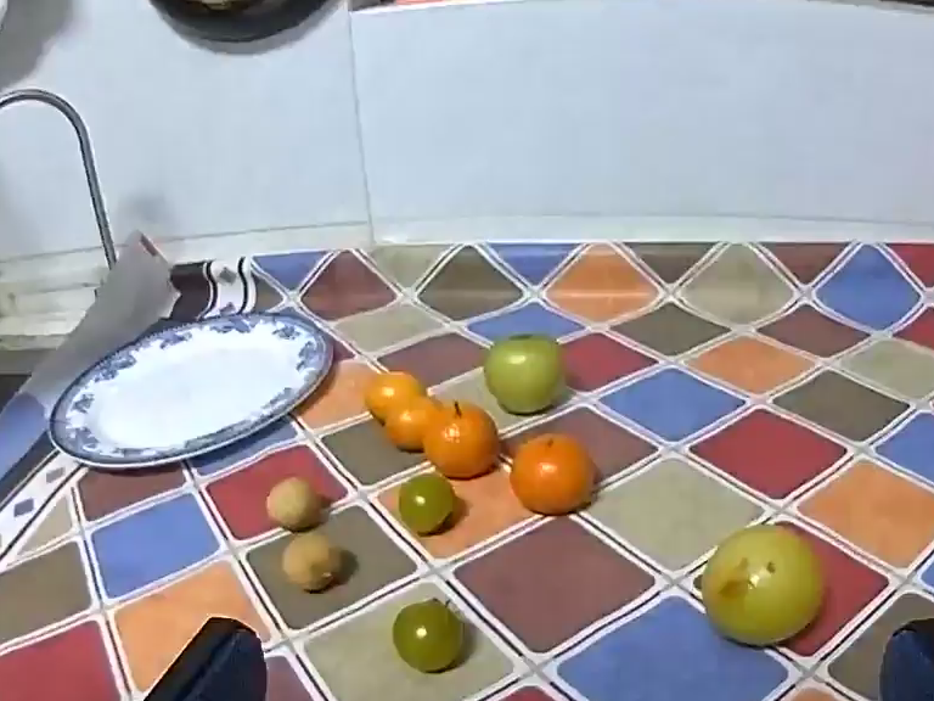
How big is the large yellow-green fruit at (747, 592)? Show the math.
Actual size ≈ 4.9 cm
Edges: (707, 613), (819, 557)
Apparent size = √((819 - 707)² + (613 - 557)²) = 125 px
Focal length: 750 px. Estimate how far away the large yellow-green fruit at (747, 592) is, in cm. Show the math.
Distance from the camera = focal length · actual size / apparent size = 750 · 4.9 / 125 = 29.4 cm
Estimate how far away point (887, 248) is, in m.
0.573
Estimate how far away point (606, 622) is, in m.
0.310
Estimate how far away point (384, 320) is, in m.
0.589
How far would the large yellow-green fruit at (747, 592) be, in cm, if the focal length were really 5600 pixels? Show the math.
Distance from the camera = focal length · actual size / apparent size = 5600 · 4.9 / 125 = 219.5 cm
